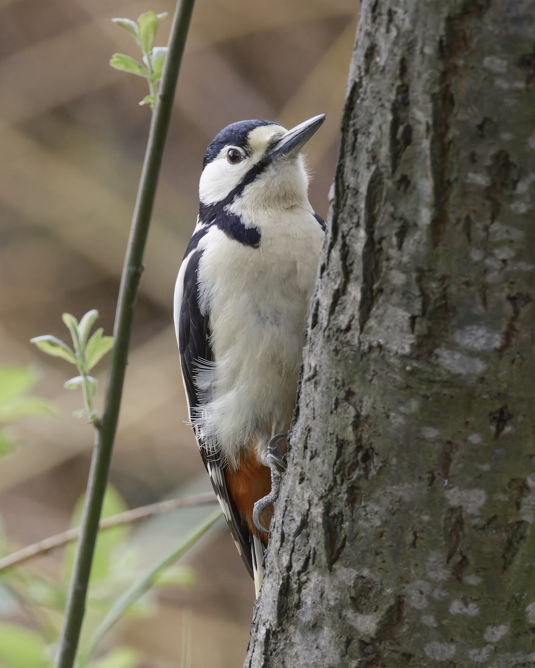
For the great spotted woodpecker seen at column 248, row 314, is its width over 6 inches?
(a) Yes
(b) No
b
